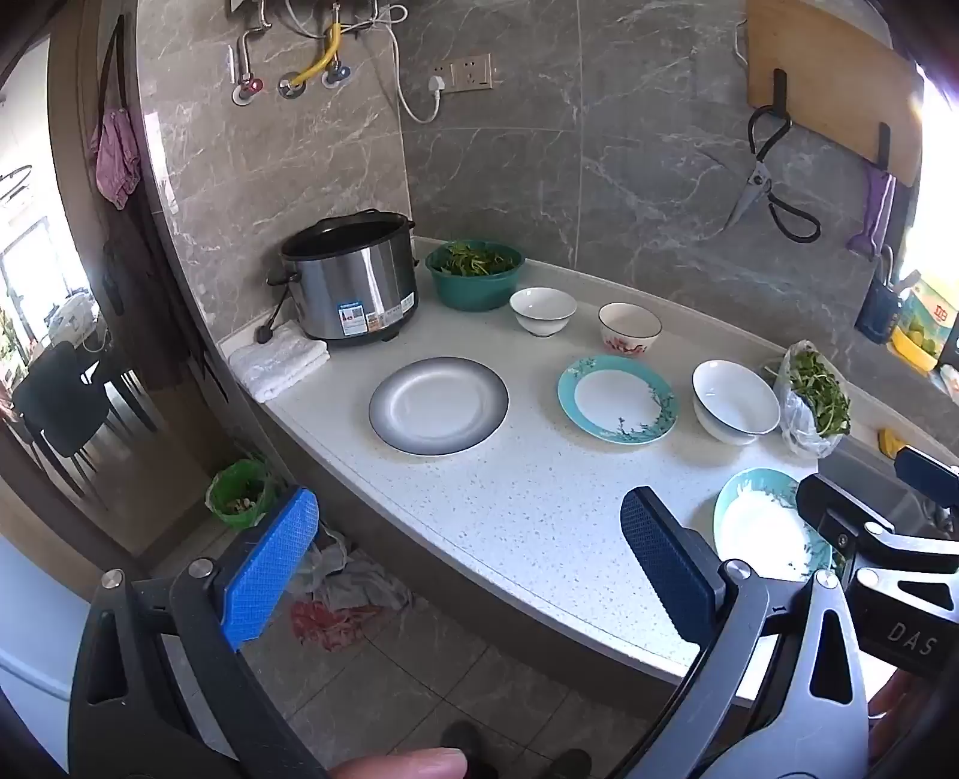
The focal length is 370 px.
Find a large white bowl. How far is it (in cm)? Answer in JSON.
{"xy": [736, 400], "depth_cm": 48.9}
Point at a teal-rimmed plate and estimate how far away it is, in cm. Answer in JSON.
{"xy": [618, 399], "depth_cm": 52.7}
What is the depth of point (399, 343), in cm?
66.7
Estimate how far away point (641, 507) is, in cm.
9.1
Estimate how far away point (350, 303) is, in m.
0.58
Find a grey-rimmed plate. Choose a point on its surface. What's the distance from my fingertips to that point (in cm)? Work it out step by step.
Where the fingertips would meet: at (468, 480), depth ≈ 13.1 cm
Grey-rimmed plate: at (439, 405), depth ≈ 54.2 cm
Ahead = object depth − fingertip depth = 54.2 − 13.1 = 41.1 cm
Right of the fingertips ≈ -4.3 cm
Down from the fingertips ≈ -0.3 cm
Total distance = √(ahead² + right² + down²) = √(41.1² + (-4.3)² + (-0.3)²) = 41.3 cm
